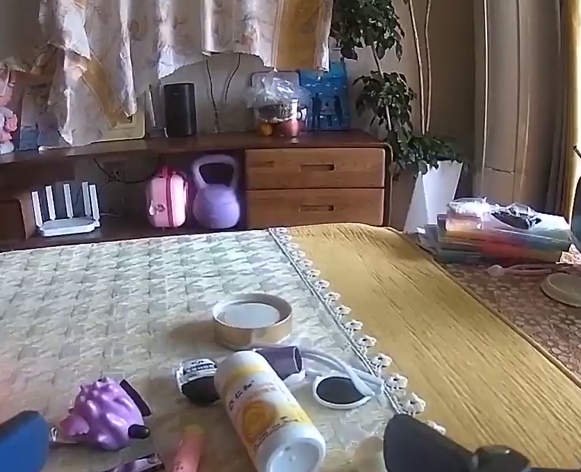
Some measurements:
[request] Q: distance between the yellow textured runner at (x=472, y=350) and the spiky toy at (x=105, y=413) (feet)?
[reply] 1.1 feet
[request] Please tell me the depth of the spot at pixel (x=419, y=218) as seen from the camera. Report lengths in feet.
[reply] 6.3 feet
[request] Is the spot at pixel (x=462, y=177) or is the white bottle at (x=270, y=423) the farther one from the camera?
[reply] the spot at pixel (x=462, y=177)
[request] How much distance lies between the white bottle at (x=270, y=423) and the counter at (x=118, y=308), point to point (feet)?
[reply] 1.0 feet
